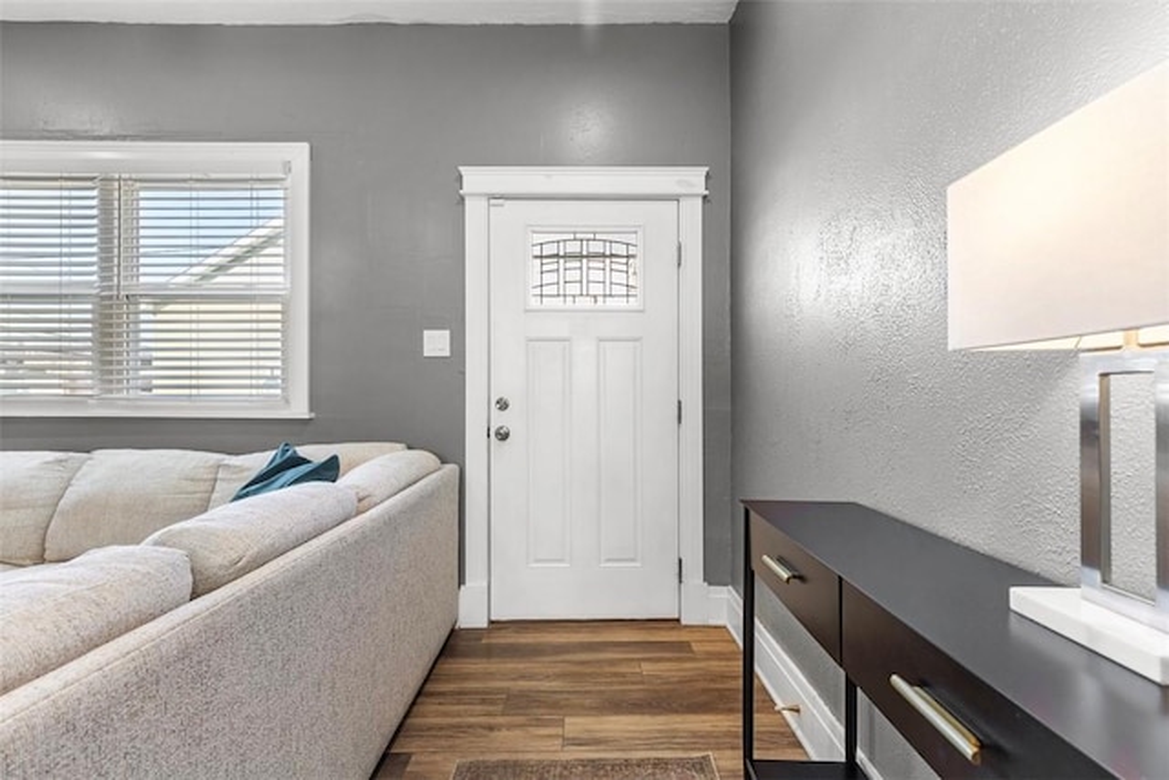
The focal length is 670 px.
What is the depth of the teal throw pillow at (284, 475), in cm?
213.1
